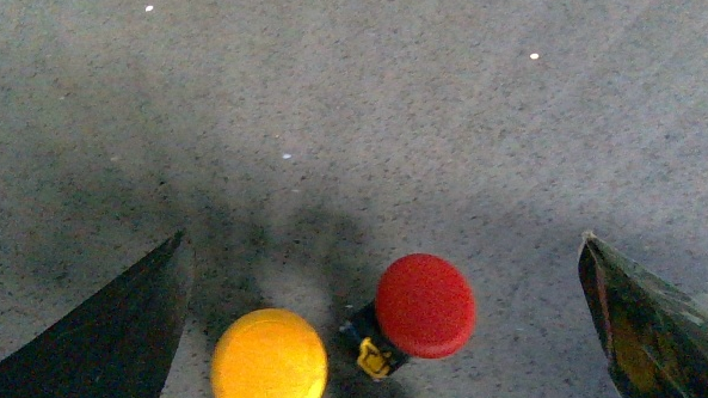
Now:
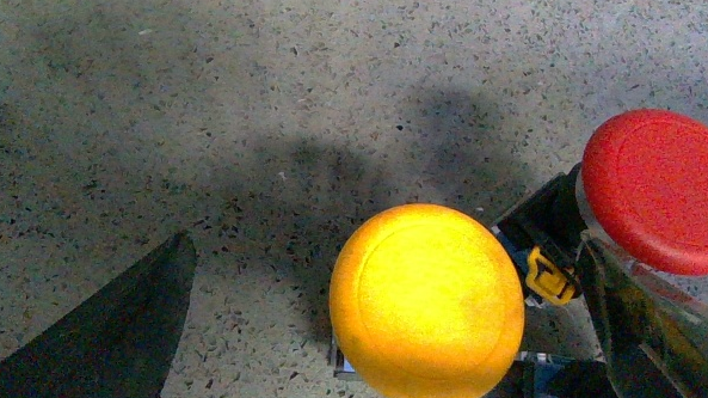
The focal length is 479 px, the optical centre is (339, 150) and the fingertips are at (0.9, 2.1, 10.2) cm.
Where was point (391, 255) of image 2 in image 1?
[248, 341]
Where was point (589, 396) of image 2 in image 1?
out of view
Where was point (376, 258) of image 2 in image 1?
[239, 342]
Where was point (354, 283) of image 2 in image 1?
[224, 356]
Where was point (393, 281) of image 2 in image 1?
[244, 358]
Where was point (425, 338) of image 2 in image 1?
[259, 393]
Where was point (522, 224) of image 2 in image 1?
[360, 321]
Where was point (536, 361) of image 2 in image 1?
out of view
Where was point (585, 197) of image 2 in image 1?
[376, 310]
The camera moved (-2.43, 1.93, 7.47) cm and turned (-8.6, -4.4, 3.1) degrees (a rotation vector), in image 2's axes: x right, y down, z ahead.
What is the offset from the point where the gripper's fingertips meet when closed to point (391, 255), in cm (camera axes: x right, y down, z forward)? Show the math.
Same point in image 1: (248, 341)
Lens distortion: small
Corrected for the turn = (248, 341) rotated by (8.6, 4.4, -3.1) degrees = (297, 264)
Shift in x = 297 − 391 = -94 px
Pixels from centre = 297 − 339 = -42 px
Depth = (focal length × move right − pixels from centre × move ahead) ÷ shift = (479 × (-2.43) − (-42) × 7.47) ÷ (-94) = (-1163.97 − (-313.74)) ÷ (-94) = -850.23 ÷ (-94) = 9.0 cm
Right of the camera = (x − centre x) × depth ÷ focal length = (391 − 339) × 9.0 ÷ 479 = 1.0 cm
Down from the camera = (y − centre y) × depth ÷ focal length = (255 − 150) × 9.0 ÷ 479 = 2.0 cm
From the fingertips = (right, down, depth) − fingertips = (1.0, 2.0, 9.0) − (0.9, 2.1, 10.2) = (0.1, -0.1, -1.2) cm
If I closed now, would that point be between the fingertips? yes
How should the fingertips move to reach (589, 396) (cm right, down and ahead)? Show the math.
Same point in image 1: out of view, so can't triangulate
Depth ≈ 11.8 cm
Right of the camera = (x − centre x) × depth ÷ focal length = (589 − 339) × 11.8 ÷ 479 = 6.2 cm
Down from the camera = (y − centre y) × depth ÷ focal length = (396 − 150) × 11.8 ÷ 479 = 6.1 cm
From the fingertips = (right, down, depth) − fingertips = (6.2, 6.1, 11.8) − (0.9, 2.1, 10.2) = (5.3, 4.0, 1.6) cm
If I closed now, would that point be between the fingertips? no
